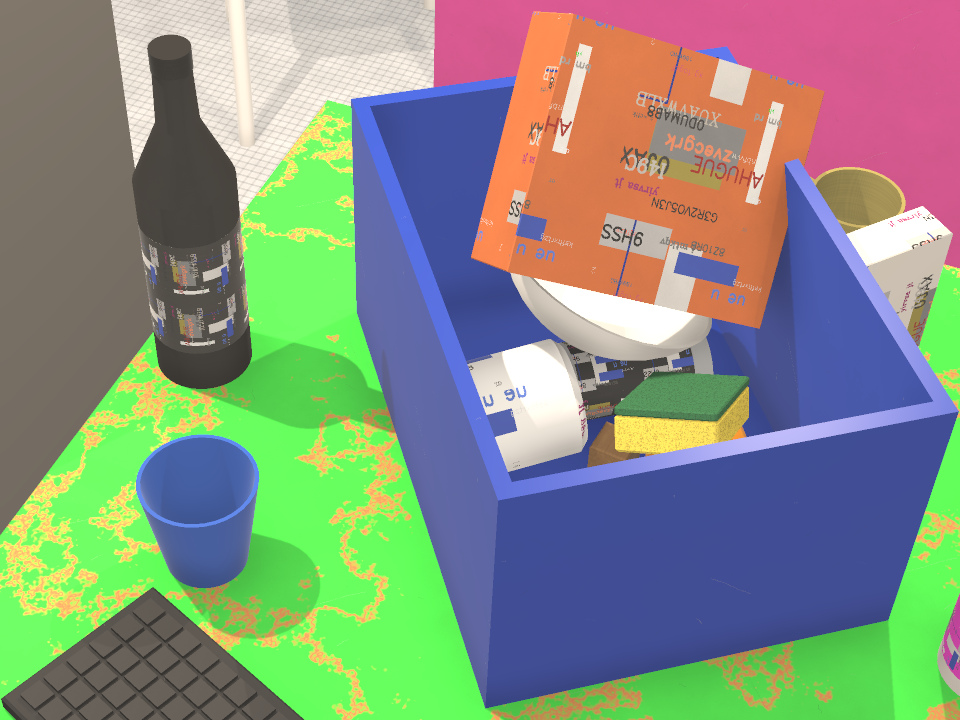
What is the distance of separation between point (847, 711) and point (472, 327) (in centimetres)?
44.6

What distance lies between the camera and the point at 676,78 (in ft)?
3.92

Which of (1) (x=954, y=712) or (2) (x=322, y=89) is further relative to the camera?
(2) (x=322, y=89)

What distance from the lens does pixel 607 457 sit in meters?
1.30

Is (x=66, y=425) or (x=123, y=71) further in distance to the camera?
(x=123, y=71)

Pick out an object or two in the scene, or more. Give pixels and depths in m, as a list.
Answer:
- sponge (681,412): 1.148 m
- box (644,170): 1.201 m

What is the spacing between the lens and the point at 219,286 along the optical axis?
1.30 metres

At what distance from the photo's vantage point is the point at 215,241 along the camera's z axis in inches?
50.09

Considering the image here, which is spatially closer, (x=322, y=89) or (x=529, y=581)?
(x=529, y=581)

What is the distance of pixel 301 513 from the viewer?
128.7cm

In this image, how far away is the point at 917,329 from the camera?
1337mm

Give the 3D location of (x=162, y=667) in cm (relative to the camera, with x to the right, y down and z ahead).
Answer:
(-21.5, 20.8, 116.8)

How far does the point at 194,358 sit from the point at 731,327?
434 mm

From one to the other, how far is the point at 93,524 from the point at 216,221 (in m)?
0.24

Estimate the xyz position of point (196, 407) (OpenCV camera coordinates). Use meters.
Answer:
(-0.223, 0.037, 1.359)

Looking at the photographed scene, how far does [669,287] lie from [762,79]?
162mm

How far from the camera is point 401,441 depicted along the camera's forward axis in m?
1.33

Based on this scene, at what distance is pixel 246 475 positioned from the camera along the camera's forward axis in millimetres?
1224
